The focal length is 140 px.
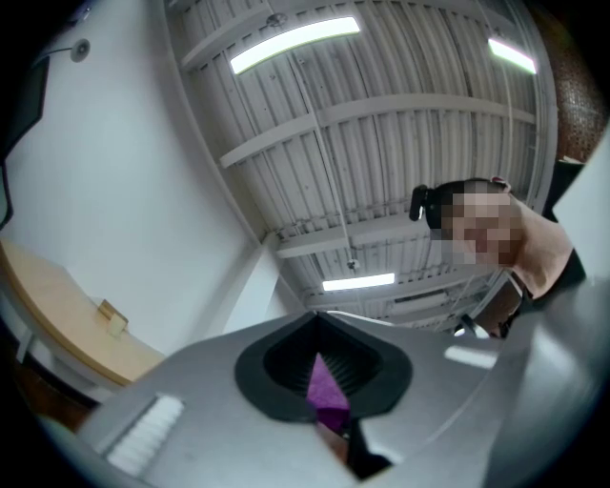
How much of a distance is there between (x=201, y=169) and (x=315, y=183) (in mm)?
1410

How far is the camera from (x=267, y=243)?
2.03 metres

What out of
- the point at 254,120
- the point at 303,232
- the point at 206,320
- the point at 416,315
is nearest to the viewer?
the point at 206,320

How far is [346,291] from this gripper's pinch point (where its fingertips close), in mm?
3422

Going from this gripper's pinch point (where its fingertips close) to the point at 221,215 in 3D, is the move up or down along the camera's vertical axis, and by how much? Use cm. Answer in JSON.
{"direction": "up", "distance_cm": 36.7}

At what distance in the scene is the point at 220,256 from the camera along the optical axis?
57.52 inches

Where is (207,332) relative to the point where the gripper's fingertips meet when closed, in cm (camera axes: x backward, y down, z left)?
(-95.4, 81.9, 101.7)

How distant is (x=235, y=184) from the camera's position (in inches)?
66.87

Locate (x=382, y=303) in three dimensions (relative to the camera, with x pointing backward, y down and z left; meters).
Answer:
(-3.039, 1.462, -1.657)

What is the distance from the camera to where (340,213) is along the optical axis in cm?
159.6

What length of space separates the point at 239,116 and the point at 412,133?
208.1 centimetres

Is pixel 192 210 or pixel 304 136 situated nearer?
pixel 192 210

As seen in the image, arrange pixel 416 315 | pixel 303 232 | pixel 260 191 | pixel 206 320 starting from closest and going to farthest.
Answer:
pixel 206 320 → pixel 260 191 → pixel 303 232 → pixel 416 315

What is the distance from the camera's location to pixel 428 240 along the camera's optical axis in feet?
6.72

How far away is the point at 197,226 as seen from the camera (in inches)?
48.72

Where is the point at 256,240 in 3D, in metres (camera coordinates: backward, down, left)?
(-2.001, -0.016, 0.803)

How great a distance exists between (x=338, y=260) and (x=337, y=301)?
1207 millimetres

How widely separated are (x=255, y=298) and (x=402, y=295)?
284.2 centimetres

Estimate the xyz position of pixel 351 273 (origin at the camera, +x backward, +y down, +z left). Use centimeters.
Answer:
(-271.7, 61.4, -76.0)

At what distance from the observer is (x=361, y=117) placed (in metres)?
1.24

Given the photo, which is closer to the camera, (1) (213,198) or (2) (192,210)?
(2) (192,210)

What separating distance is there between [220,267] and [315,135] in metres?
1.85

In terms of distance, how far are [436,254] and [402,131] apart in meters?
2.17

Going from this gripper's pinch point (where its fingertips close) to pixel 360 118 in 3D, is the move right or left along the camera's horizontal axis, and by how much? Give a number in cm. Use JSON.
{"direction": "right", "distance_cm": 52.5}

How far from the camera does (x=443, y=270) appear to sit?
237.6cm

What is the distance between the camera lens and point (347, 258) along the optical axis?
2495mm
